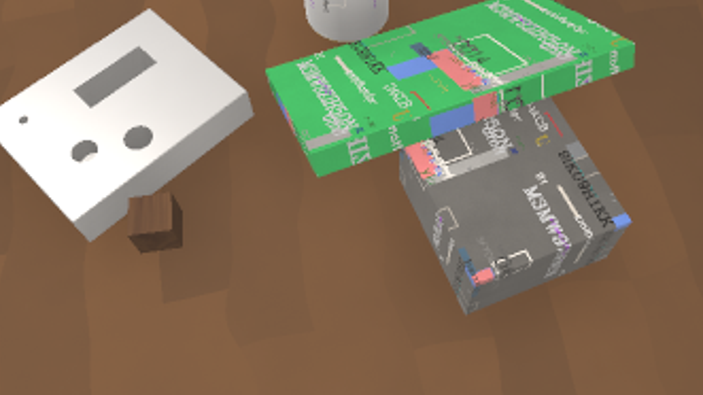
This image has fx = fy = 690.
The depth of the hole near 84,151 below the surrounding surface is 1.3 cm.
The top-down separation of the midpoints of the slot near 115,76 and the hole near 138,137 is 4.6 cm.
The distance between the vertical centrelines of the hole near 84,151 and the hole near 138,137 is 2.8 cm.
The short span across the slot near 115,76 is 1.8 cm.
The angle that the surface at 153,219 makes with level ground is 1°.
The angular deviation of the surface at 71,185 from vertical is 90°.
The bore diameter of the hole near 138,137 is 1.6 cm.
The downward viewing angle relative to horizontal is 62°.
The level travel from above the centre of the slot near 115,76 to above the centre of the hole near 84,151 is 5.0 cm.
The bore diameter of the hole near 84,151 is 1.4 cm.
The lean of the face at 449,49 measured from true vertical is 63°.
